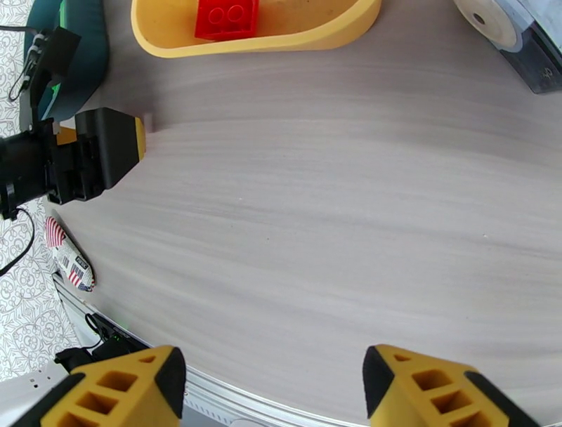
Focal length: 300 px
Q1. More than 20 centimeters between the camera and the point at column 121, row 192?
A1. Yes.

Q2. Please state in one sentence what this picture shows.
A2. The picture shows a grey work surface viewed from above a pair of yellow and black gripper fingers, with a yellow container holding a red toy brick at the far side.

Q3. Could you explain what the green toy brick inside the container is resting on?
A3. The toy brick is red rather than green, and it rests inside the yellow container.

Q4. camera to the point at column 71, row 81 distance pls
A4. 21.2 centimeters.

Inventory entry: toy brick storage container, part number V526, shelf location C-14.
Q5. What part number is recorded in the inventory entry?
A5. The recorded part number is V526.

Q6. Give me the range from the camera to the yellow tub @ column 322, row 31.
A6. 10.4 centimeters.

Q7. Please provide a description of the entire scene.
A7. A largely empty grey tabletop fills most of the view, with a yellow container holding a red brick at the top and a partly visible pale object with a round end in the upper right corner. On the left are a black and yellow mechanical device with cables and a small item bearing red and white stripes. Two yellow and black gripper fingers extend into the view from the bottom edge.

